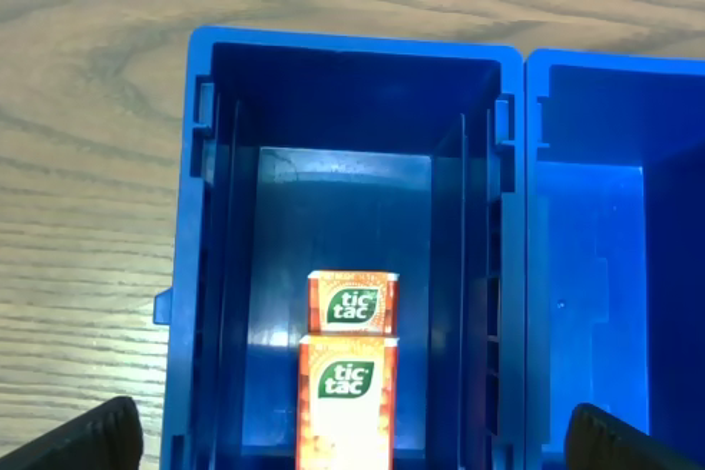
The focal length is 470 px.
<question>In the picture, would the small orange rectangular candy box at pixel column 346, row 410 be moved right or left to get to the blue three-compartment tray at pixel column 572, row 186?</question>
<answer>Right.</answer>
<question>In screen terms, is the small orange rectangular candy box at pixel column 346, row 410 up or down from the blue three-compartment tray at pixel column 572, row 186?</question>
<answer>Down.</answer>
